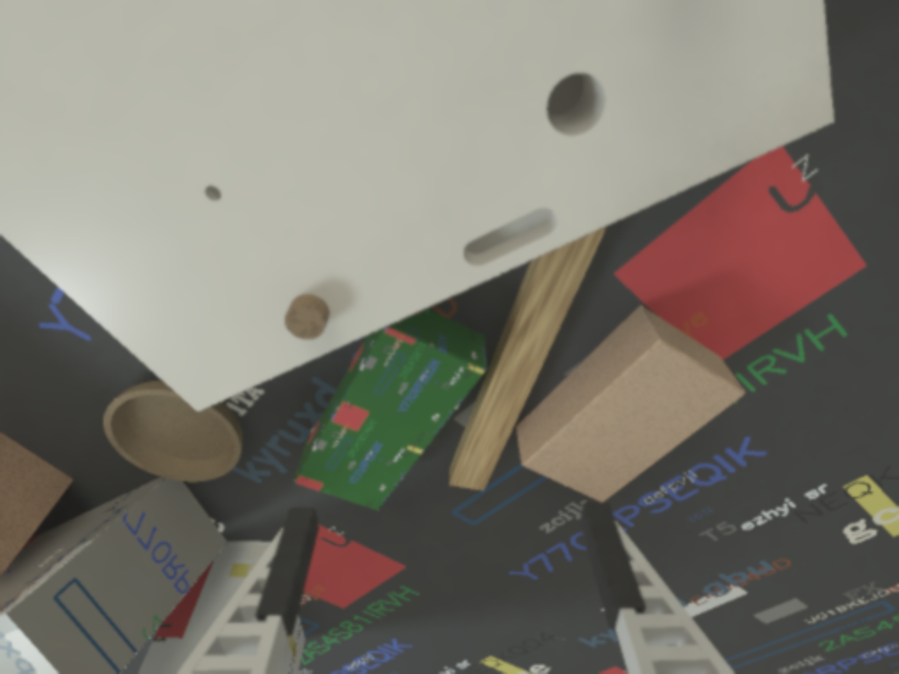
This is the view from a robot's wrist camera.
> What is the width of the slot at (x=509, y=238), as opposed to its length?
~0.9 cm
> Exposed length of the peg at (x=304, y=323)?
~0.7 cm
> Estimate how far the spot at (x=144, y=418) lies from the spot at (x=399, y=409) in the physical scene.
~12.9 cm
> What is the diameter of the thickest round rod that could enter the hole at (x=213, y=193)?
~0.4 cm
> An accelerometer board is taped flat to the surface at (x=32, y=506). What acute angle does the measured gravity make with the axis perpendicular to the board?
~90 deg
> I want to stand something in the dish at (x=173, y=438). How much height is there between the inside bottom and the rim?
~0.9 cm
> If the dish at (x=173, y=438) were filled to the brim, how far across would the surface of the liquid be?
~5.5 cm
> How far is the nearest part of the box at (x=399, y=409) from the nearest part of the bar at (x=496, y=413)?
~0.8 cm
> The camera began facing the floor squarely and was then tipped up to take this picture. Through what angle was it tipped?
~35 deg
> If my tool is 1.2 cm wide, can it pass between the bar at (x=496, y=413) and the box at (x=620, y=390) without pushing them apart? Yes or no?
no
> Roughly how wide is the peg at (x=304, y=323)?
~1.2 cm
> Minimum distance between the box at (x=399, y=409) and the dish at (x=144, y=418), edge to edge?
~2.8 cm
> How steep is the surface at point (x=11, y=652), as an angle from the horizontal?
~19 deg
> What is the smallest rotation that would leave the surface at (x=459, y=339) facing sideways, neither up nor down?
~0 deg
